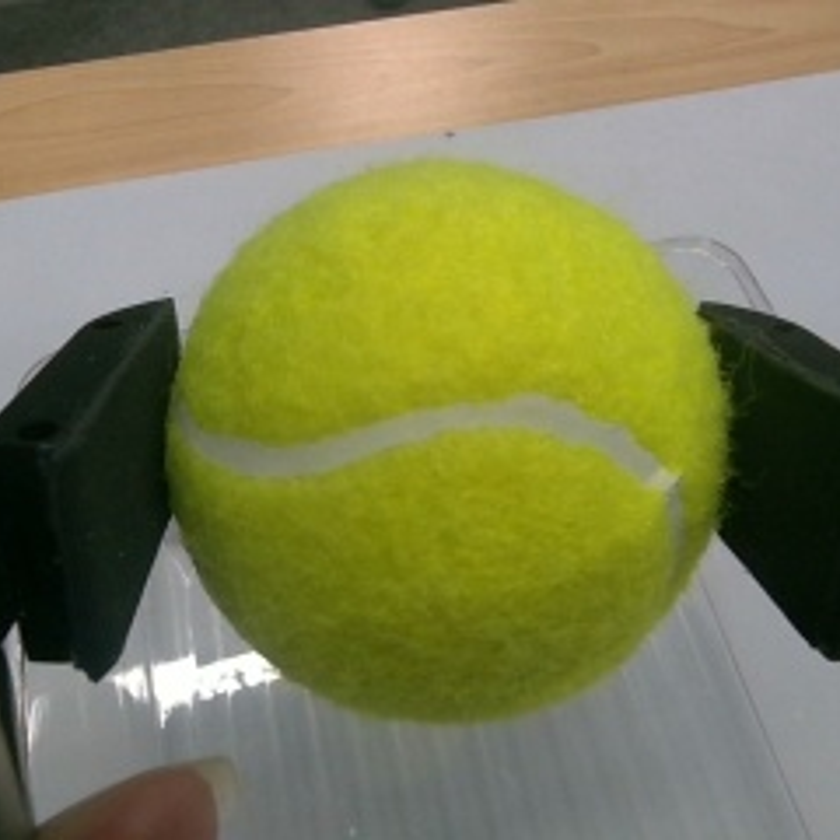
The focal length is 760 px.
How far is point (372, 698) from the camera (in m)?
0.089
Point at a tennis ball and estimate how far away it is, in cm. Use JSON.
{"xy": [449, 411], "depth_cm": 7.8}
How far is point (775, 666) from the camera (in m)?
0.193
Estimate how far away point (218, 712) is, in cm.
18.4
